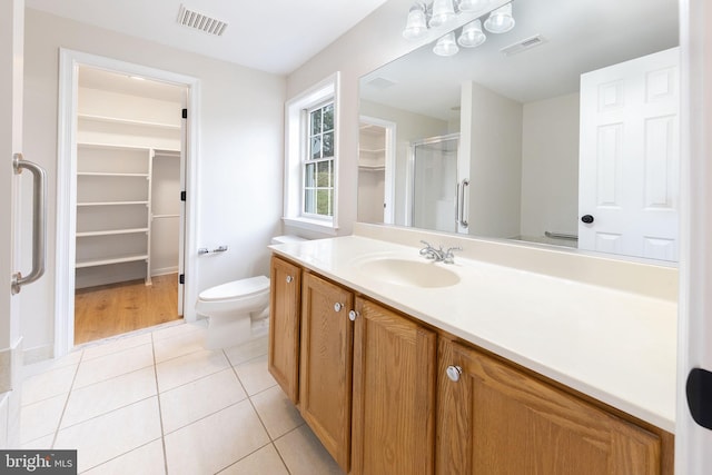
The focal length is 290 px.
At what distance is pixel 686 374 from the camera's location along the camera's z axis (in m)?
0.30

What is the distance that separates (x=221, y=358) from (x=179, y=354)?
318 mm

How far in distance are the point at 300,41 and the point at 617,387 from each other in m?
2.64

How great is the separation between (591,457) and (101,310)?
3.59 m

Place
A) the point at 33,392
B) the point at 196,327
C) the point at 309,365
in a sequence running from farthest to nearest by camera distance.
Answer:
1. the point at 196,327
2. the point at 33,392
3. the point at 309,365

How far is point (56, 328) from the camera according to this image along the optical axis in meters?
1.96

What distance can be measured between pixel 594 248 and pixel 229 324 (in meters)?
2.21

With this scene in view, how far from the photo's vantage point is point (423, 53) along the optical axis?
156 cm

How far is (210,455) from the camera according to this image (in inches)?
49.4

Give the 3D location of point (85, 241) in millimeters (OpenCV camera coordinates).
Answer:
(-3112, 51, 3338)

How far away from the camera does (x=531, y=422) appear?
570mm

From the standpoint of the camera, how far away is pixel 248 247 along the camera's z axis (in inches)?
111

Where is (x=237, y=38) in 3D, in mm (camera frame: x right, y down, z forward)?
(-899, -1511, 2205)

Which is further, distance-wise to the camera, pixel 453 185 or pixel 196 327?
pixel 196 327

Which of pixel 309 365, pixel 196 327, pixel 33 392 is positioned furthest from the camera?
pixel 196 327

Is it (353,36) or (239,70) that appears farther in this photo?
(239,70)

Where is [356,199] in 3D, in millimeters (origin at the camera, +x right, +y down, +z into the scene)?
(4, -270, 2070)

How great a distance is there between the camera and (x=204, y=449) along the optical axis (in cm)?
128

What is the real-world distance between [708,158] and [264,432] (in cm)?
168

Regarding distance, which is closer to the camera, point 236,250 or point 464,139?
point 464,139

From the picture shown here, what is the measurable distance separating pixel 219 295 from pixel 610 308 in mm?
2099

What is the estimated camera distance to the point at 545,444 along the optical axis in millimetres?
549

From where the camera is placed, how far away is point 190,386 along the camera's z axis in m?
1.70
